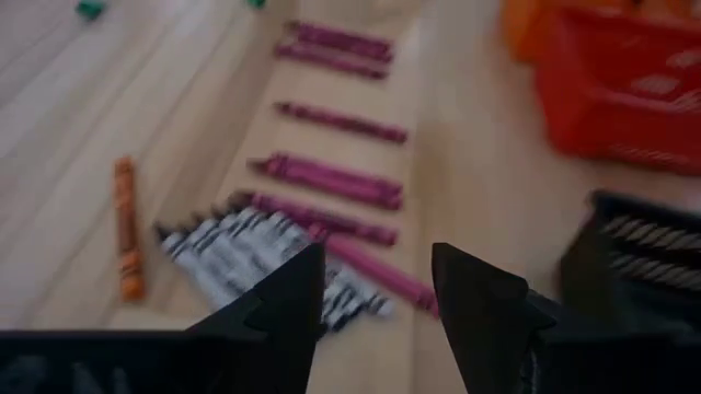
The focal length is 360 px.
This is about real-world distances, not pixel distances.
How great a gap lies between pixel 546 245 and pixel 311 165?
0.15m

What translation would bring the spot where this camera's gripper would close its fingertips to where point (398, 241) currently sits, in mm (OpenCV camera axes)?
(15, 4, 87)

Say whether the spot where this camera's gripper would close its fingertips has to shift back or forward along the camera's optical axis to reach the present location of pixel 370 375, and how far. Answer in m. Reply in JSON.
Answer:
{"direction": "forward", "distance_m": 0.046}

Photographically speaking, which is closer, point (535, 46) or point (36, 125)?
point (36, 125)

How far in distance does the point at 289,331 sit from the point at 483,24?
37.6 cm

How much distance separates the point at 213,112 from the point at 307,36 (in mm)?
112

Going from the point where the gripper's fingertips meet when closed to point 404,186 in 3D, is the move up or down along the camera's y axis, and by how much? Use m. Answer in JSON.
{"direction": "up", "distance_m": 0.027}

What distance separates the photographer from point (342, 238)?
18.9 centimetres

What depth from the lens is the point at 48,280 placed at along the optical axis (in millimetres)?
158

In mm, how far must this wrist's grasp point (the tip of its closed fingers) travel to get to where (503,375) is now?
48

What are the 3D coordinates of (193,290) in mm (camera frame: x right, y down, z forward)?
(-75, 42, 165)

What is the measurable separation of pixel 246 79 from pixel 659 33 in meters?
0.32

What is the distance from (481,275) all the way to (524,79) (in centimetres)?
28.1

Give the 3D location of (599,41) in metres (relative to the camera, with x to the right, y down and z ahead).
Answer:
(0.199, -0.129, 0.283)

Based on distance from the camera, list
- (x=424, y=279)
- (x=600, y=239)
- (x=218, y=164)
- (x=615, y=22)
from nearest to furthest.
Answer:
(x=600, y=239)
(x=424, y=279)
(x=218, y=164)
(x=615, y=22)

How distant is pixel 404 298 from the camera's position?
178mm

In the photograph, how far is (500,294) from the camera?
72 mm

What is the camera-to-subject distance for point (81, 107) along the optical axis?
218 mm

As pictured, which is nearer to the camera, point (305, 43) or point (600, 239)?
point (600, 239)

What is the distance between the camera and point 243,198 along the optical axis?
0.19 m

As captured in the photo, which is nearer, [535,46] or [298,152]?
[298,152]

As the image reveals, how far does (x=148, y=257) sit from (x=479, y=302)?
158mm

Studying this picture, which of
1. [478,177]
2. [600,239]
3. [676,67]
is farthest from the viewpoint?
[676,67]

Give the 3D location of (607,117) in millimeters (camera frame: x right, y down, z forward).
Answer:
(160, -52, 221)

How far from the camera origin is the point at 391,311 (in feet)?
0.57

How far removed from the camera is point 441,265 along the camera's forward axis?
9.8 centimetres

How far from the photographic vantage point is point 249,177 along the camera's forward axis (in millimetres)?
206
